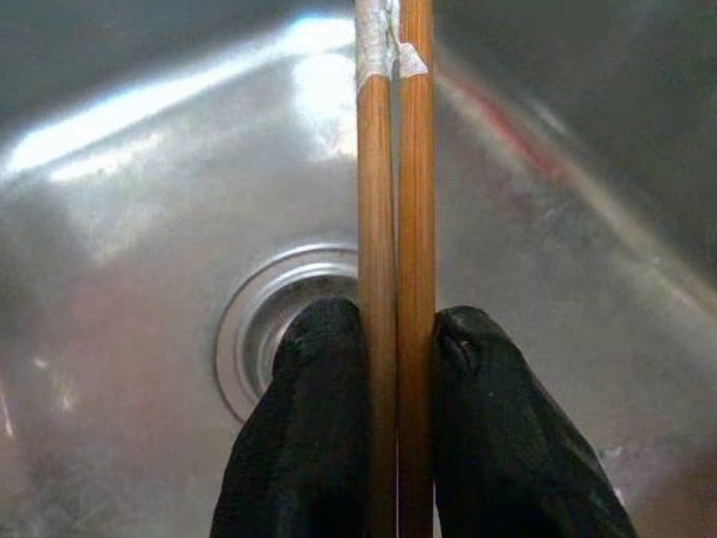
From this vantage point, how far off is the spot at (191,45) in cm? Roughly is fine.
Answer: 31 centimeters
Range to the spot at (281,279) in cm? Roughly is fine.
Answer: 28 centimeters
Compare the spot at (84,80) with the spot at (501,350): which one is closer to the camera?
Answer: The spot at (501,350)
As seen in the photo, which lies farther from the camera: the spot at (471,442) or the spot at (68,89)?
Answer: The spot at (68,89)
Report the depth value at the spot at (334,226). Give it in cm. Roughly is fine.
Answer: 30 centimeters
